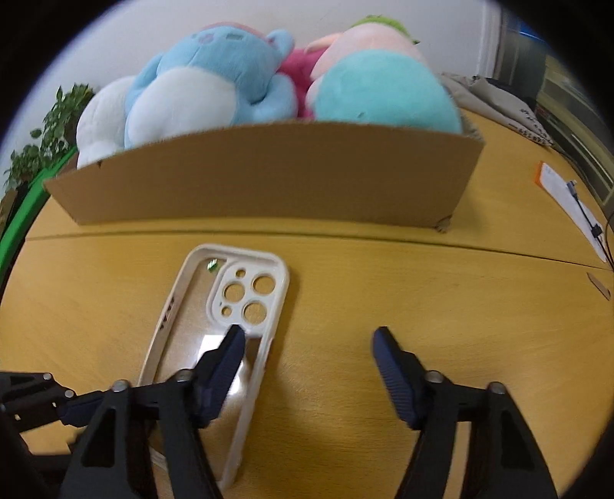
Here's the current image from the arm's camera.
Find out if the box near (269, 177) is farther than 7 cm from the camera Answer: Yes
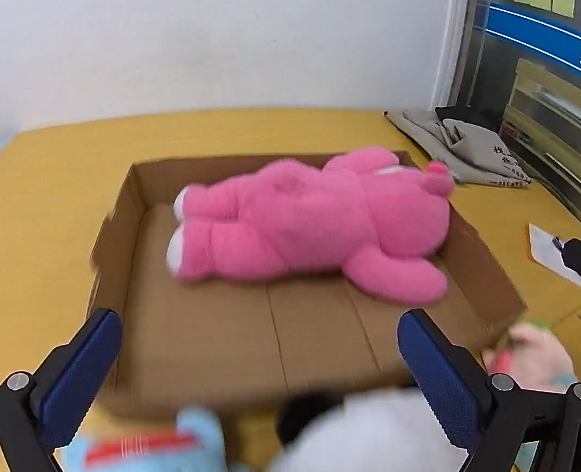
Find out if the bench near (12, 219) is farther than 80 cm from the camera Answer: No
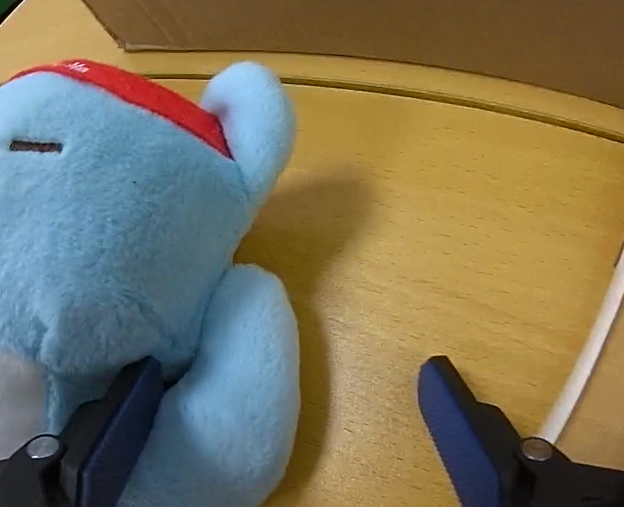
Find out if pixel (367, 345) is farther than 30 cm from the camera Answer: No
